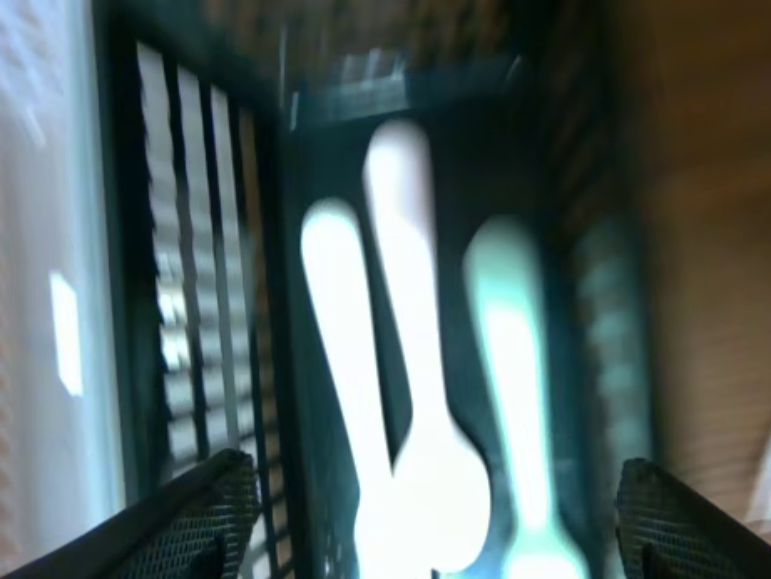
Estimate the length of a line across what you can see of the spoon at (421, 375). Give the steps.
True size ≈ 16.2 cm
Edge pixels: (377, 131), (457, 569)
Apparent size = √((457 − 377)² + (569 − 131)²) = 445 px
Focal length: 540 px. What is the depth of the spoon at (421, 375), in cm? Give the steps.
Depth = focal length × true size ÷ apparent size = 540 × 16.2 ÷ 445 = 19.7 cm
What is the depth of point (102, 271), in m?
0.130
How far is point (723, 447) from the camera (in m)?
0.188
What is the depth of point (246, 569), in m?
0.167
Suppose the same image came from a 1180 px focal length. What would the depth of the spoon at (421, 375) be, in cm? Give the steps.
Depth = focal length × true size ÷ apparent size = 1180 × 16.2 ÷ 445 = 43.0 cm
